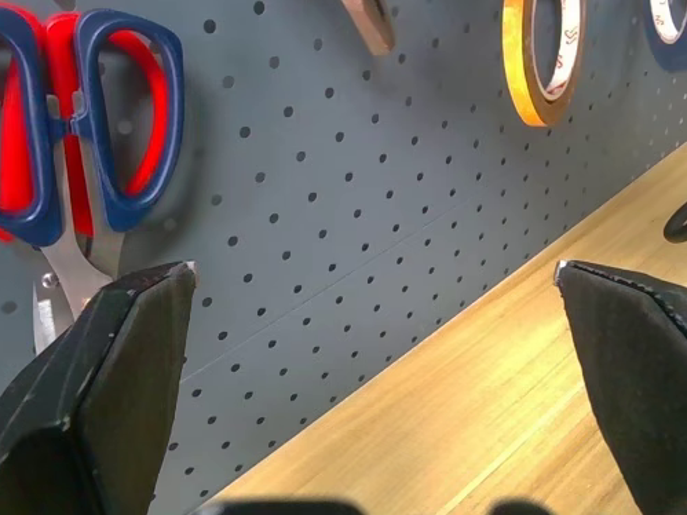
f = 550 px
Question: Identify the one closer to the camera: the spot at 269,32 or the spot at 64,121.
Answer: the spot at 64,121

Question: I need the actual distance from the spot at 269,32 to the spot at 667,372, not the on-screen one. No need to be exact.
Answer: about 20 cm

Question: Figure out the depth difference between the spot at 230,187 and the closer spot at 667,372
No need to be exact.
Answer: about 17 cm

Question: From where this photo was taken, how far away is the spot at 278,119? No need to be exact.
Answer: about 25 cm

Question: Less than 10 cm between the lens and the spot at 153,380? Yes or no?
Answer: yes

